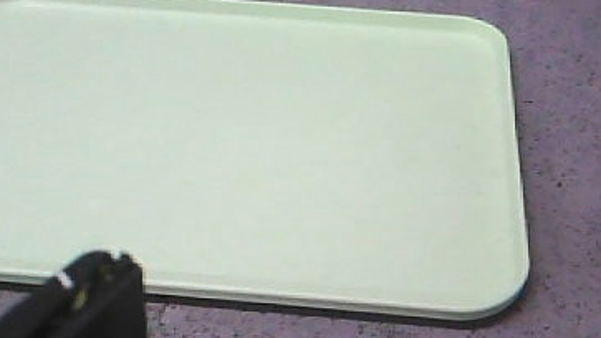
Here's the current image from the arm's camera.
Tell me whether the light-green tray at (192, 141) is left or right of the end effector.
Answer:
left
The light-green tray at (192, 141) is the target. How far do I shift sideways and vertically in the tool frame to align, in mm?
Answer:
left 108; down 122
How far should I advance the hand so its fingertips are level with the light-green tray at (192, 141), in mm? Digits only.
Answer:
317
